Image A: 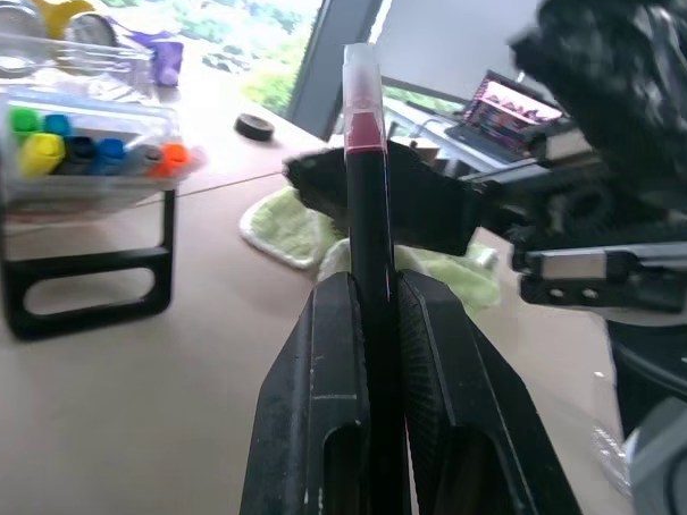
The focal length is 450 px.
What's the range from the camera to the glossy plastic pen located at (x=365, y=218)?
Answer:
about 0.10 metres
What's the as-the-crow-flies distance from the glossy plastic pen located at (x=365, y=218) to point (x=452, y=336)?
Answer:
about 0.04 metres
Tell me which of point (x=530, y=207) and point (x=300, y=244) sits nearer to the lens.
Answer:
point (x=530, y=207)
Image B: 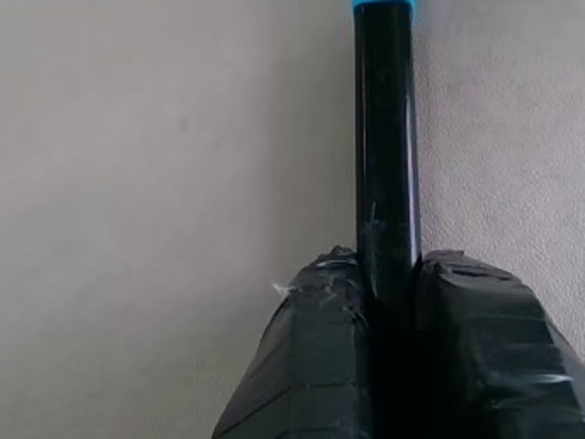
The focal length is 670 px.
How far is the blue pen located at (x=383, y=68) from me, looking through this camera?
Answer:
about 0.10 metres
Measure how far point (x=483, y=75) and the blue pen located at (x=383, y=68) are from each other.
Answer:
about 0.02 metres
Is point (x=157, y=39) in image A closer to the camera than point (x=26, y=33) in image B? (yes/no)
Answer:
no
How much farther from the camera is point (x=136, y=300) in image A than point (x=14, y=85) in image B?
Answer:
0.13 metres
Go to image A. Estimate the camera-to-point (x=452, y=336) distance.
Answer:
about 0.07 metres
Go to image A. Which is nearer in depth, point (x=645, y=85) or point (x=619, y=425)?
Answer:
point (x=645, y=85)
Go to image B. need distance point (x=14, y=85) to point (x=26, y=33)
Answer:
about 0.01 metres
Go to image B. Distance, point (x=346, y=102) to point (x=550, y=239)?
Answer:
about 0.04 metres
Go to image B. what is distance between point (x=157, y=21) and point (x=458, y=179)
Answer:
about 0.06 metres
